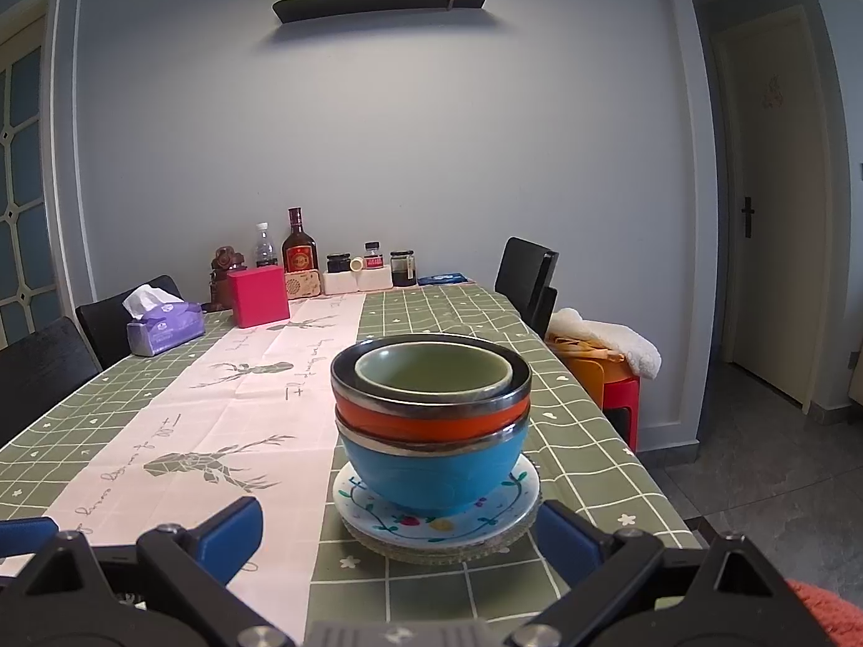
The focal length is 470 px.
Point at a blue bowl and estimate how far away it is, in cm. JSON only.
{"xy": [427, 478], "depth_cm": 26.7}
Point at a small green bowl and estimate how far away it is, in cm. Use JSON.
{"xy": [409, 370], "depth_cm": 31.9}
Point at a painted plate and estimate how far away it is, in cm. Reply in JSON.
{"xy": [500, 517], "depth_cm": 29.4}
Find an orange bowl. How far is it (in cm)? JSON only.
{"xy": [409, 430], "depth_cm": 25.5}
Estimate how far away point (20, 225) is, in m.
1.345
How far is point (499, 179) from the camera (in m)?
1.264
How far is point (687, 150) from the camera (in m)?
1.198
